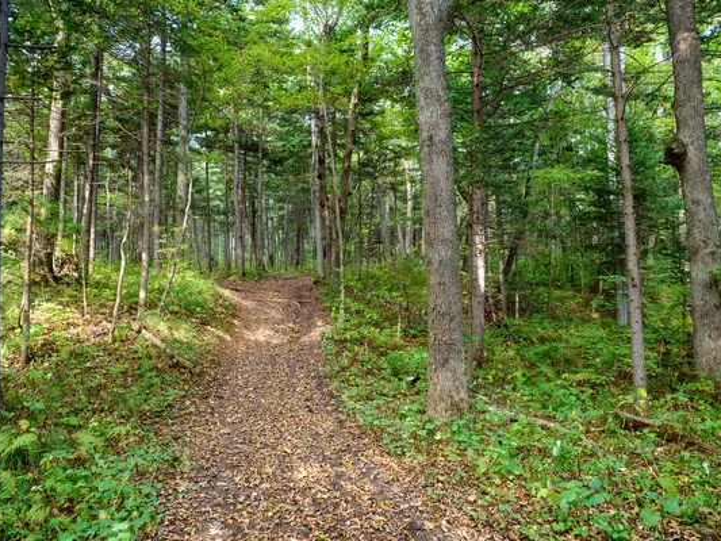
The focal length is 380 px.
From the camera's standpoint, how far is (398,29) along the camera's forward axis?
40.5ft

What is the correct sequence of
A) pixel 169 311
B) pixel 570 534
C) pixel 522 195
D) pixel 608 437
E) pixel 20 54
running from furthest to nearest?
pixel 522 195
pixel 169 311
pixel 20 54
pixel 608 437
pixel 570 534

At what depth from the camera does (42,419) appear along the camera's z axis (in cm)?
501

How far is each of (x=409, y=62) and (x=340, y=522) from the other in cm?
984

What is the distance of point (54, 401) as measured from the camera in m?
5.52

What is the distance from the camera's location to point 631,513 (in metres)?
3.60

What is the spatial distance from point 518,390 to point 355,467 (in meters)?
3.81

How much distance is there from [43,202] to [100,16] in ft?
14.8

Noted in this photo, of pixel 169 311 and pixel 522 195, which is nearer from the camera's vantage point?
pixel 169 311

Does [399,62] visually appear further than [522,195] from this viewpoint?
No

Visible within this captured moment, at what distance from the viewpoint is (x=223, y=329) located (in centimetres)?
1105

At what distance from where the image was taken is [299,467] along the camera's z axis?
4.83 m

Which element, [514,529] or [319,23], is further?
[319,23]

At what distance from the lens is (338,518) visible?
150 inches

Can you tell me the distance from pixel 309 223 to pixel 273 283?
2118 centimetres

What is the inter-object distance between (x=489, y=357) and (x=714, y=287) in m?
4.43

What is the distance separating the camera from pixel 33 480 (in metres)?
3.98

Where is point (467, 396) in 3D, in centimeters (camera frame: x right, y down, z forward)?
(161, 192, 581)

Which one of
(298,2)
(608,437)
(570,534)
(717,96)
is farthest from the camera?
(717,96)

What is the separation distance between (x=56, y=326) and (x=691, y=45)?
1335 cm

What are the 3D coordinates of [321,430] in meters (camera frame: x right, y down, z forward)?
(-0.62, 2.50, 5.91)

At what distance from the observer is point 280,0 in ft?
38.8

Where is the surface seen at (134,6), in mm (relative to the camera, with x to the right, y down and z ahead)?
(-5284, -6175, 8713)
